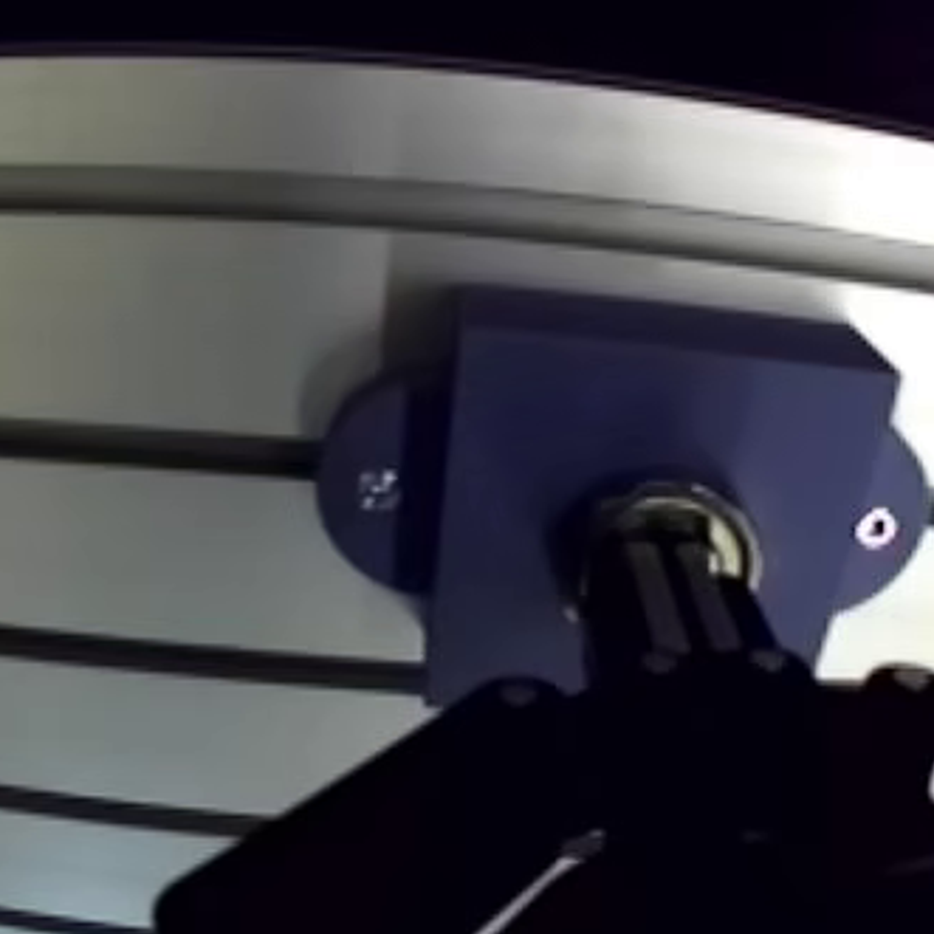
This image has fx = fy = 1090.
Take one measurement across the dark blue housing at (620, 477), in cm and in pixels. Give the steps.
Real span: about 11.3 cm
Edges: (320, 508), (910, 449)
Span in the image = sqrt((910 - 320)^2 + (508 - 449)^2) = 593 px
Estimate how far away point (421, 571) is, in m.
0.200
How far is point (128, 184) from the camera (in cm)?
18.3
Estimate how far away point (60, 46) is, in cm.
16.9
